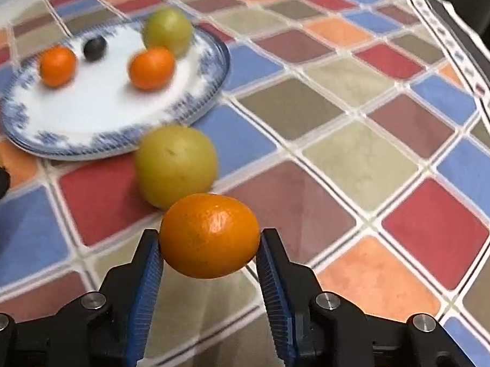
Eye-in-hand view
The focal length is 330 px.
Ranked by vertical place in the image, with rank 1 nearest the top edge, which of the dark small fruit seen at (95, 49) or the green fruit seen at (176, 160) has the lower-numbered rank?
A: the dark small fruit B: the green fruit
A: the dark small fruit
Is the claim 'the orange seen at (209, 234) is nearer the camera than the dark small fruit seen at (95, 49)' false?
A: no B: yes
A: no
Assuming x increases rightward, does the blue-and-white plate seen at (97, 115) have a larger x-coordinate than the image's centre pixel?
A: yes B: no
B: no
Which way, left or right in the image, would the orange seen at (209, 234) be shoved if the dark small fruit seen at (95, 49) were pushed straight into it?
A: left B: right
B: right
If the image were rotated by 180 degrees, would the dark small fruit seen at (95, 49) lie to the left or right of the orange seen at (209, 234)?
A: left B: right
B: right
